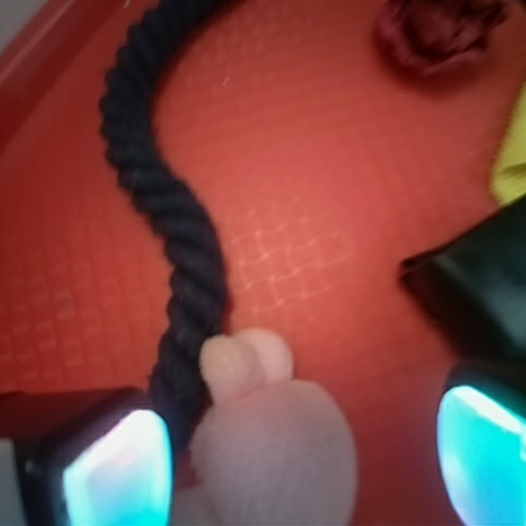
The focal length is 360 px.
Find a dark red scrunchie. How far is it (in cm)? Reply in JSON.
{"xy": [438, 33], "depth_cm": 11.3}
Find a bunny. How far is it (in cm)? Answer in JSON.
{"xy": [274, 449], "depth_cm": 8.4}
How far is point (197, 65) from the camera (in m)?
0.130
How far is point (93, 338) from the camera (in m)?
0.111
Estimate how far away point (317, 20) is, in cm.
13.5
